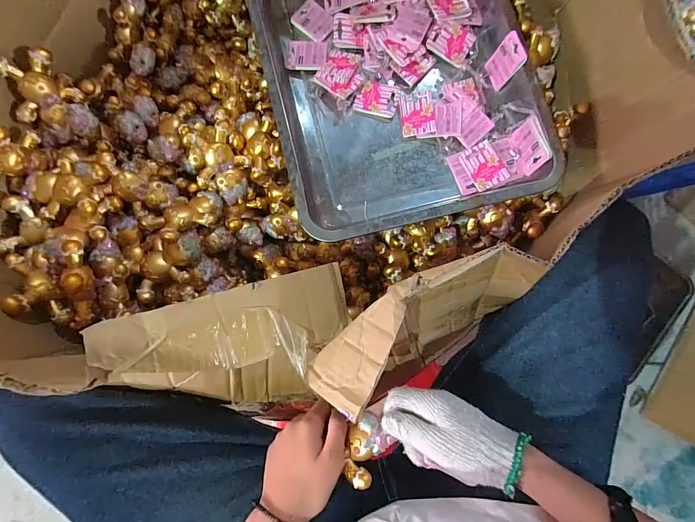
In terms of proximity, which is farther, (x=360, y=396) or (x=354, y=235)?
(x=354, y=235)

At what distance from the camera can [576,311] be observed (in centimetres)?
37.1

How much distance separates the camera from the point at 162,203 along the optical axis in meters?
0.502

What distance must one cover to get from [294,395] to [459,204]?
1.026 ft

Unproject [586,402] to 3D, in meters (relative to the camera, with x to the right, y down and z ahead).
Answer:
(0.236, 0.139, 0.341)

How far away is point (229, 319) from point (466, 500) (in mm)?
285

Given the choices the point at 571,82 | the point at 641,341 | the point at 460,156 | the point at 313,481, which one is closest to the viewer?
the point at 313,481

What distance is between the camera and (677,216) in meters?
0.920

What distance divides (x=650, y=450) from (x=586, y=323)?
0.855 m

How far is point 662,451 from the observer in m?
0.906

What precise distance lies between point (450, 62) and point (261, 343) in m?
0.459

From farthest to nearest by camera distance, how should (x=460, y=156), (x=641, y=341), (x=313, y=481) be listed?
(x=641, y=341) → (x=460, y=156) → (x=313, y=481)

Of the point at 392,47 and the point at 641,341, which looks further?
the point at 641,341

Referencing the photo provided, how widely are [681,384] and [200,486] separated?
51.80 inches

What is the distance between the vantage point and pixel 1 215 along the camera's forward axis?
44.8 cm

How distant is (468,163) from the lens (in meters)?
0.470

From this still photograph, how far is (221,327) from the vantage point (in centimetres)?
34.8

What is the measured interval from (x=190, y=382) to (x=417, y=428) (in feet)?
0.775

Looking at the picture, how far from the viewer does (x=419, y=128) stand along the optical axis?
0.478 m

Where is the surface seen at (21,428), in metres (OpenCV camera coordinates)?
(-0.323, 0.166, 0.343)

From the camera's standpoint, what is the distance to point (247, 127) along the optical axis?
513mm

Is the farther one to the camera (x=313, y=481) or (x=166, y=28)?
(x=166, y=28)

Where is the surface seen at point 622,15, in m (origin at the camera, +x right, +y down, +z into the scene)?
(0.337, -0.301, 0.424)
